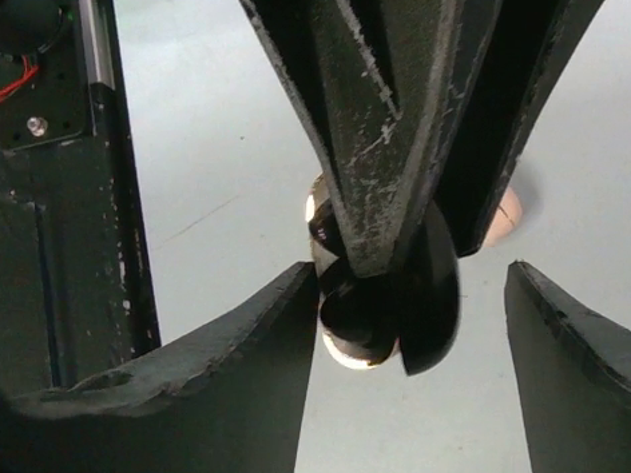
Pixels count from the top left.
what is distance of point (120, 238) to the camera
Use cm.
45.5 centimeters
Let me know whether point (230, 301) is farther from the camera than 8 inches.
Yes
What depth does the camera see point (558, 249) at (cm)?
38.2 centimeters
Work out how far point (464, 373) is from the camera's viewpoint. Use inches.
15.3 inches
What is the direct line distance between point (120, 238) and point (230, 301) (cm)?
9.6 centimeters
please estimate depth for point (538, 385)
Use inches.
4.3 inches
